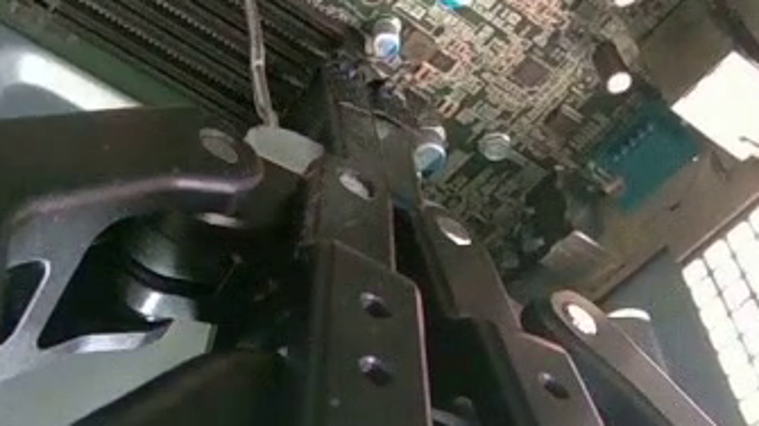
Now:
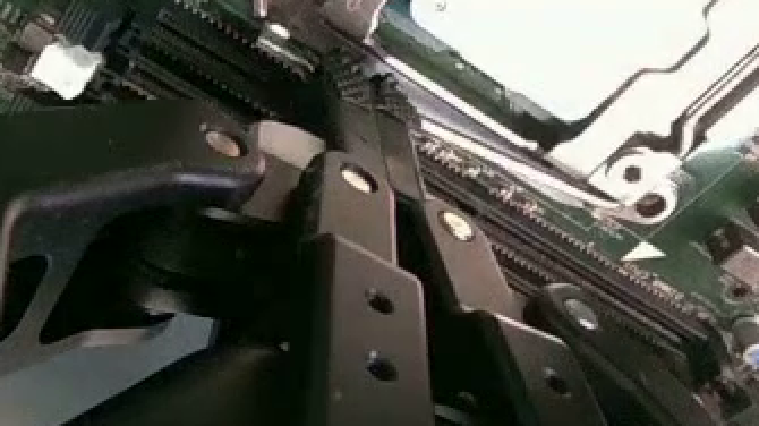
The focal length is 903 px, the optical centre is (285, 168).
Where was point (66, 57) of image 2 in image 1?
out of view
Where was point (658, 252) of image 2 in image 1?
out of view
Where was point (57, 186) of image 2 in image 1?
on the gripper
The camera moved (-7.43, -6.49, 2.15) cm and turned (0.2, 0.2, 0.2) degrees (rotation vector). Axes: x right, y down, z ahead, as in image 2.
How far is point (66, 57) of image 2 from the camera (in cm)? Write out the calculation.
Same point in image 1: out of view, so can't triangulate
Depth ≈ 14.2 cm
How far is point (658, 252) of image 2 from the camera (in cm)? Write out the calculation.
Same point in image 1: out of view, so can't triangulate
Depth ≈ 17.9 cm
